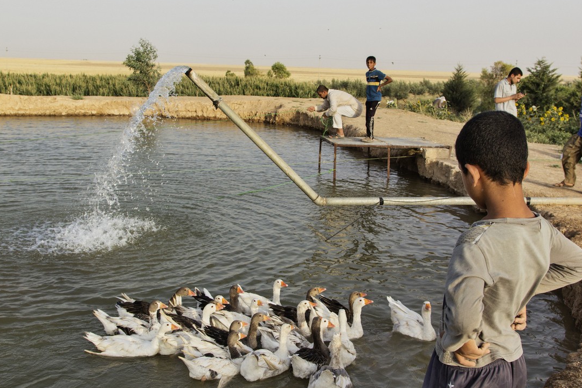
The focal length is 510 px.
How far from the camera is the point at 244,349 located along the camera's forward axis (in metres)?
6.17

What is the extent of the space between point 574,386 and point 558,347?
193 centimetres

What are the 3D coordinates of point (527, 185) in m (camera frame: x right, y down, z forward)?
(5.59, -0.21, 12.05)

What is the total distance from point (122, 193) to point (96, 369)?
7.80m

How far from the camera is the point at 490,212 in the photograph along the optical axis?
2.40 meters

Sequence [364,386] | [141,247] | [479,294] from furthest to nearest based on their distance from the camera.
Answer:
[141,247] > [364,386] > [479,294]

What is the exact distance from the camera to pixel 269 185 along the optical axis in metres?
14.4

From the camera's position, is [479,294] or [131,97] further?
[131,97]

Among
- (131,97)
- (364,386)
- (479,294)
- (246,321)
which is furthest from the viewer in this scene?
(131,97)

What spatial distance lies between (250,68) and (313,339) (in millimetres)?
49012

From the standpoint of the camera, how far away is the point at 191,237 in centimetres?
977

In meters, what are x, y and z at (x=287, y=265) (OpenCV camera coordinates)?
(-0.06, 1.24, 8.80)

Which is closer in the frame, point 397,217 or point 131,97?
point 397,217

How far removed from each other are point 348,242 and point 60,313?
5382 millimetres

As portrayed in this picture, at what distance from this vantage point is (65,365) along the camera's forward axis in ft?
19.0

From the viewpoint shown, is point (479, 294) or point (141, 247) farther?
point (141, 247)

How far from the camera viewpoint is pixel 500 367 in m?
2.45

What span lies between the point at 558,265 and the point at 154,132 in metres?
23.6

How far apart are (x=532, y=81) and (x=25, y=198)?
2486cm

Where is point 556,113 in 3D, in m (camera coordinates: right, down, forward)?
(11.26, -3.42, 21.62)

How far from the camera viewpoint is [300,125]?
2892 cm

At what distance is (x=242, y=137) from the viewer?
24.1m

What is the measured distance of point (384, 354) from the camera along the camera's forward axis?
6354mm
